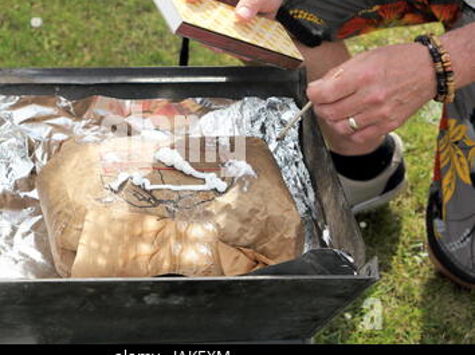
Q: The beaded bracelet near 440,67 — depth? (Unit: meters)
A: 1.25
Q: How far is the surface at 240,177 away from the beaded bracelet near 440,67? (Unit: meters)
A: 0.24
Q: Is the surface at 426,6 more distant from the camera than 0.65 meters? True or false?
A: true
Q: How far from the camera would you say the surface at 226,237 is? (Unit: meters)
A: 1.20
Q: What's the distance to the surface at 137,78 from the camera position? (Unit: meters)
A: 1.34
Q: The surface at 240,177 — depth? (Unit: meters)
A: 1.24
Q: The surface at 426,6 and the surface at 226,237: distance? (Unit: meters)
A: 0.46
